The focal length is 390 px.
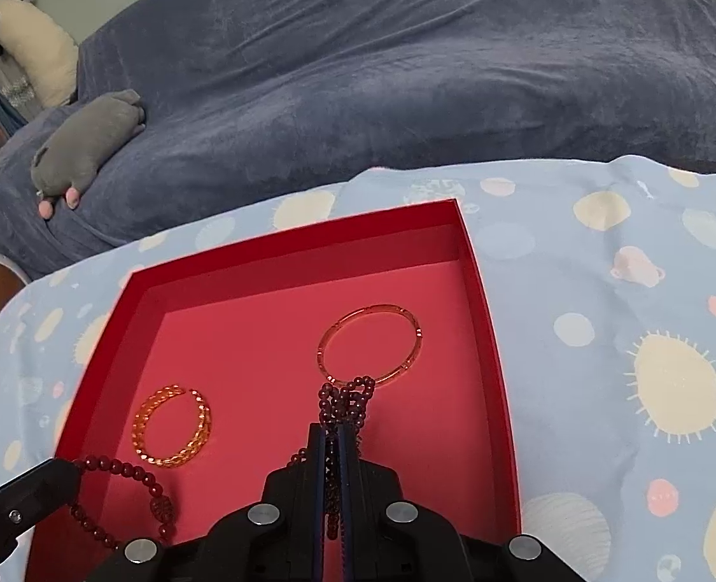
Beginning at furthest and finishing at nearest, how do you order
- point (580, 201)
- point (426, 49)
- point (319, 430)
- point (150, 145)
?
point (150, 145)
point (426, 49)
point (580, 201)
point (319, 430)

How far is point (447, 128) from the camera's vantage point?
689 millimetres

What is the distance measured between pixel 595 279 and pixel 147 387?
31.4cm

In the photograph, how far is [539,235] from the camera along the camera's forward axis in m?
0.257

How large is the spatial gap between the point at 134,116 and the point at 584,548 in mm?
1401

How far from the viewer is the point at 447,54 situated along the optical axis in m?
0.748

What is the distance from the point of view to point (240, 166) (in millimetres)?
766

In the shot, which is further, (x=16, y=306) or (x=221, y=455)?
(x=16, y=306)

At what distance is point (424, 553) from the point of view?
0.062 meters

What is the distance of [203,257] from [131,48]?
1392 millimetres

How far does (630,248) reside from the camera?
22.2cm

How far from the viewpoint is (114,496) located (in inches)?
7.54

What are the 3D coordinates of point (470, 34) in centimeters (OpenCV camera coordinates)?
(28.5, -64.4, 80.4)

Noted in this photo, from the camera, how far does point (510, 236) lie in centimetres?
26.3

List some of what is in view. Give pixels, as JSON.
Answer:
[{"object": "thin orange bangle", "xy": [369, 342]}, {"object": "bunched small-bead dark red strand", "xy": [347, 398]}, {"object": "red tray", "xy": [489, 358]}, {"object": "gold chain bracelet", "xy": [173, 425]}, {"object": "dark red bead bracelet", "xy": [127, 500]}]

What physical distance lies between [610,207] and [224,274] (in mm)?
293

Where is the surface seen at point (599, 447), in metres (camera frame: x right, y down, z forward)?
(0.116, 0.069, 0.151)

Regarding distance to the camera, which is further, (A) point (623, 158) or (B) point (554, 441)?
(A) point (623, 158)
